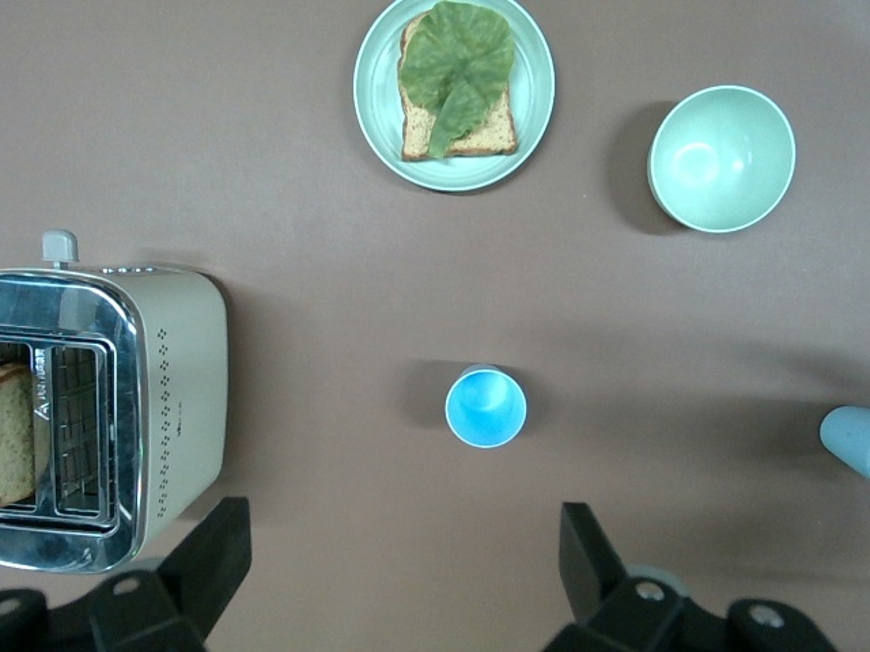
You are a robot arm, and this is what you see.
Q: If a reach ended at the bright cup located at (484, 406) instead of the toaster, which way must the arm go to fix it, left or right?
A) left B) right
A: A) left
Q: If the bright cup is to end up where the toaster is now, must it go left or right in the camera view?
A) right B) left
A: B) left
